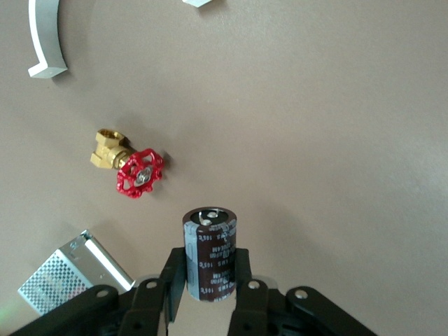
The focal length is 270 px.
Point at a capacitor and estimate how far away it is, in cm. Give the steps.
Pixel: (211, 225)
Edges: (209, 207), (209, 301)
Apparent size = 301 - 207 = 94 px
Real size ≈ 5.2 cm
Distance from the camera = focal length · real size / apparent size = 270 · 5.2 / 94 = 14.9 cm
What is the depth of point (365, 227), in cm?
24.6
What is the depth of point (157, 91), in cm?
26.0
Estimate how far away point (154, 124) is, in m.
0.27
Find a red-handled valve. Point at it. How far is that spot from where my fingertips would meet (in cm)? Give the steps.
Where the fingertips would meet: at (209, 273), depth ≈ 16.4 cm
Red-handled valve: at (137, 175), depth ≈ 24.3 cm
Ahead = object depth - fingertip depth = 24.3 - 16.4 = 7.9 cm
Right of the fingertips ≈ -6.9 cm
Down from the fingertips ≈ -5.8 cm
Total distance = √(ahead² + right² + down²) = √(7.9² + (-6.9)² + (-5.8)²) = 12.0 cm
